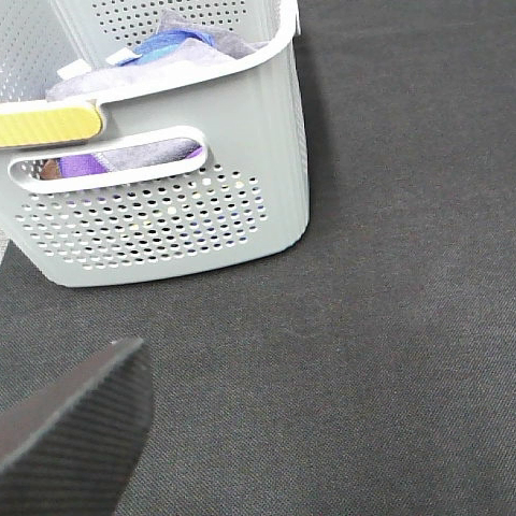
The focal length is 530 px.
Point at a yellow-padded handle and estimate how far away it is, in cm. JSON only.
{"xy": [51, 124], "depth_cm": 28.6}
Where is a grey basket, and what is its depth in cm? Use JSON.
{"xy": [158, 204], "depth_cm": 35.5}
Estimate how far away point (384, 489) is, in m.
0.321
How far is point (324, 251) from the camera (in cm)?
43.7
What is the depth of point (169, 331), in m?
0.402
